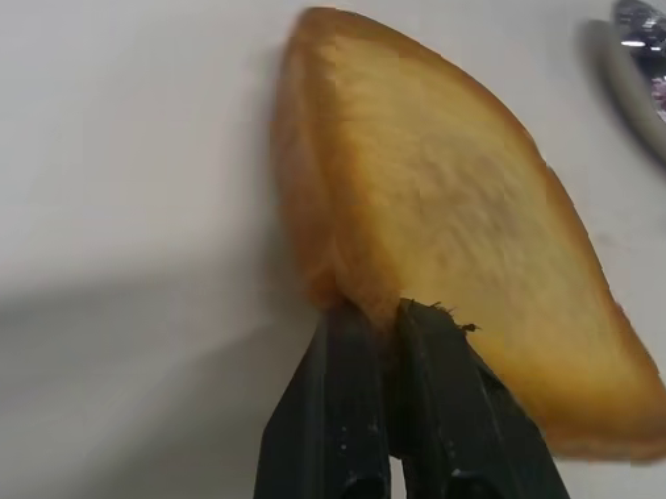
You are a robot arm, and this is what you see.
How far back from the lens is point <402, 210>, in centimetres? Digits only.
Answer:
11.4
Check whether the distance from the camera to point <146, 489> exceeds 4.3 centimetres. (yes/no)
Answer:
Yes
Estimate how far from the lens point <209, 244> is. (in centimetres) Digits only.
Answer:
13.1
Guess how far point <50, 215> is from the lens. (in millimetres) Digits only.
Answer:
116
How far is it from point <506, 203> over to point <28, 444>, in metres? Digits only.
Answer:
0.129
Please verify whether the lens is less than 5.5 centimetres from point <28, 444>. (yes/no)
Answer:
No
